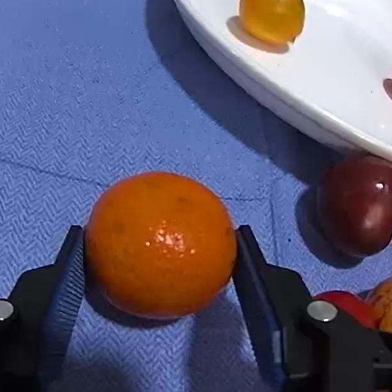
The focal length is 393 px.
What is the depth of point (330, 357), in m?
0.059
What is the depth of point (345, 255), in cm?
14.7
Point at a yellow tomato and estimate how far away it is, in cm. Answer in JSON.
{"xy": [271, 11], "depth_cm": 20.2}
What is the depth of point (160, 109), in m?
0.180
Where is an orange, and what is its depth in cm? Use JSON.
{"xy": [161, 242], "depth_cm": 9.6}
